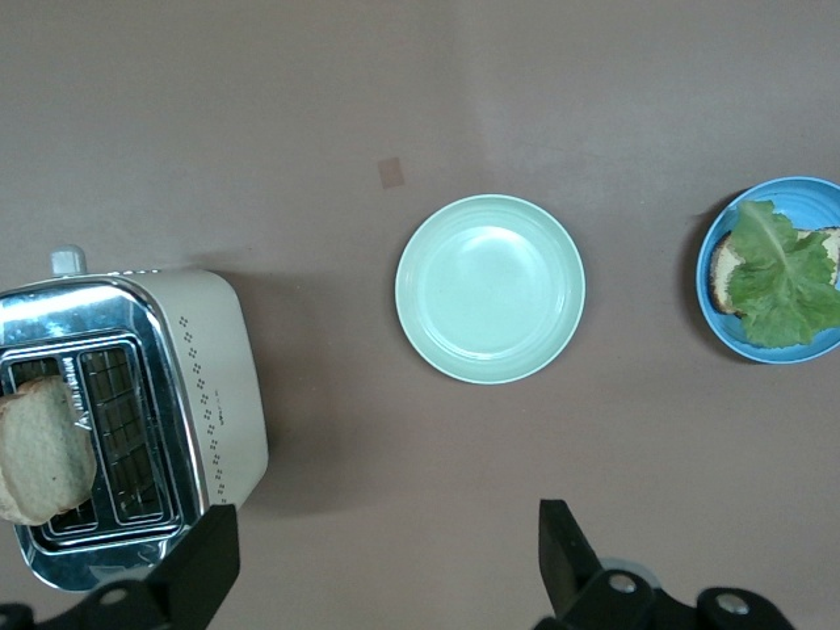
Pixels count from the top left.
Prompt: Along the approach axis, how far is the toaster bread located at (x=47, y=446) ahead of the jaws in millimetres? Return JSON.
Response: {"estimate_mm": 206}

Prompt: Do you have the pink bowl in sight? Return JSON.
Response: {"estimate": false}

